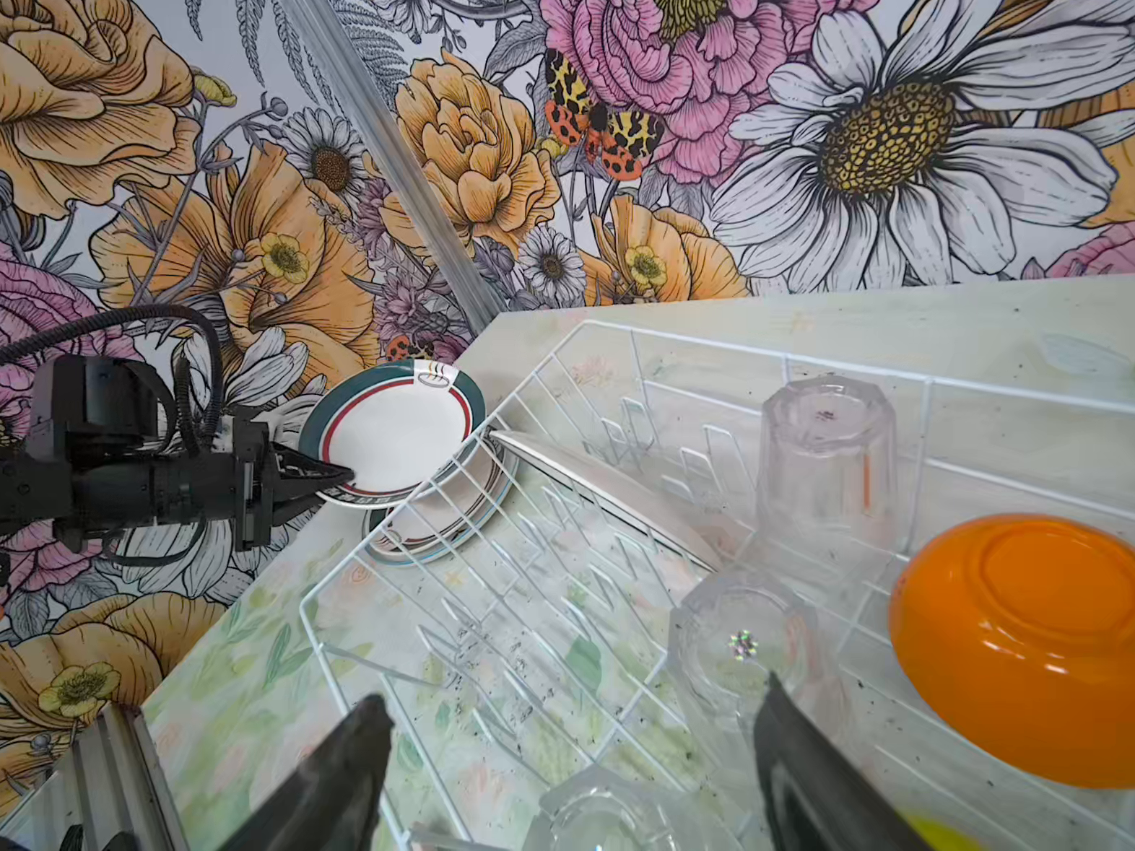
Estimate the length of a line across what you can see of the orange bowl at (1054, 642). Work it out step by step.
True size ≈ 9.8 cm
Edge pixels: (998, 757), (1129, 545)
Apparent size = √((1129 - 998)² + (757 - 545)²) = 249 px
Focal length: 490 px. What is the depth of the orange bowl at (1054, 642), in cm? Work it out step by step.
Depth = focal length · true size / apparent size = 490 · 9.8 / 249 = 19.3 cm
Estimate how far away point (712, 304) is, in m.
0.60
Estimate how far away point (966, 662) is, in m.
0.21
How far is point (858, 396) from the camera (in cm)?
27.4
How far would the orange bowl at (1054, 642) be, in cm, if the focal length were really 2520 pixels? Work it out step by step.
Depth = focal length · true size / apparent size = 2520 · 9.8 / 249 = 99.2 cm
